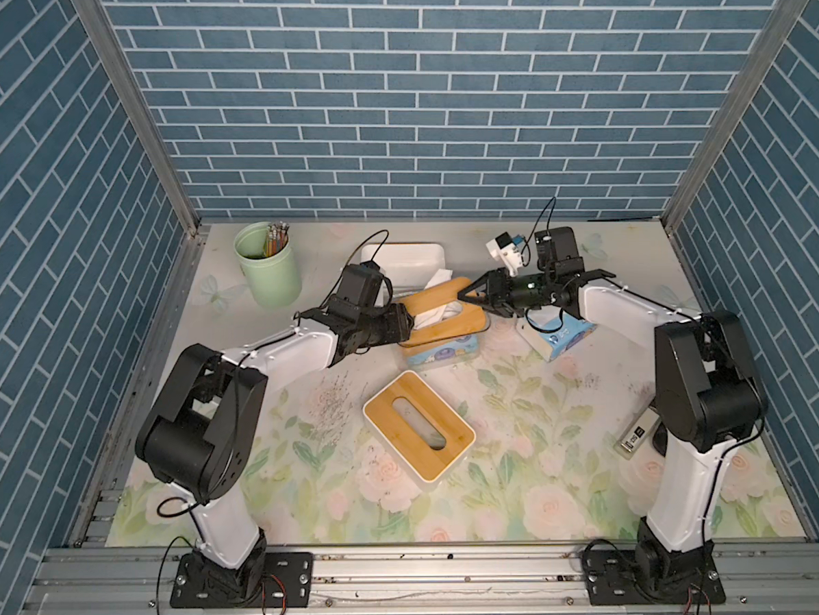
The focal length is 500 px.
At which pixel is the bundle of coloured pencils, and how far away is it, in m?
(276, 234), 0.958 m
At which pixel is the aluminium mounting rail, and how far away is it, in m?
(66, 584), 0.760 m
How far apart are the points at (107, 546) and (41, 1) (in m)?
0.85
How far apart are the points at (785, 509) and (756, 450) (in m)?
0.10
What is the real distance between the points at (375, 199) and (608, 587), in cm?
87.9
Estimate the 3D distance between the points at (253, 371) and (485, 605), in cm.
52.7
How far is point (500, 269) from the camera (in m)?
0.86
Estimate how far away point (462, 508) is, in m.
0.82
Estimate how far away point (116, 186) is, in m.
0.96
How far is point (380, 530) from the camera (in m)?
0.80
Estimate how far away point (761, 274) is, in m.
0.96
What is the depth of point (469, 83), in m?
0.99
